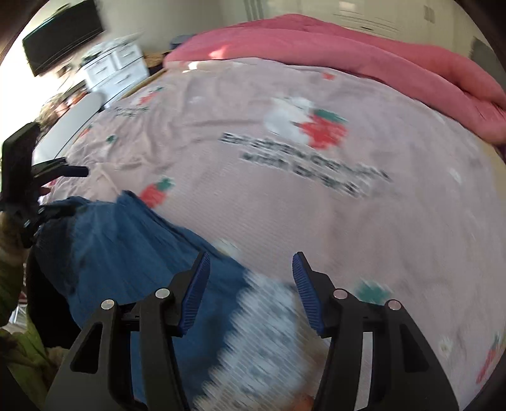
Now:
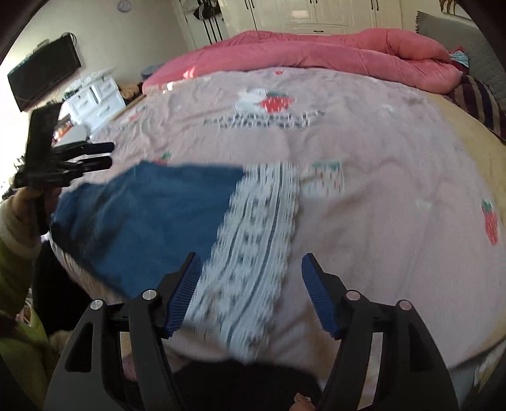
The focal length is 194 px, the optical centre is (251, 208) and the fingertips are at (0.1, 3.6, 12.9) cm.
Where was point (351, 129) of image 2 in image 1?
[416, 216]
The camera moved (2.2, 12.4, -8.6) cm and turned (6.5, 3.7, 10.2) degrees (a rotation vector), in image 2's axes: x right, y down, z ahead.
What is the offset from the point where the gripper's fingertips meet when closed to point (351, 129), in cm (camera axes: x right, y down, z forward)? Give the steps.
Same point in image 1: (416, 216)
Lens distortion: too large to triangulate
Estimated depth ≈ 26.8 cm
Right of the camera ≈ 16.3 cm
Down from the camera ≈ -12.8 cm
From the fingertips = (right, down, depth) - fingertips = (16.3, -12.8, 26.8) - (0.1, 3.6, 12.9) = (16.2, -16.4, 13.9) cm
Between the fingers? no
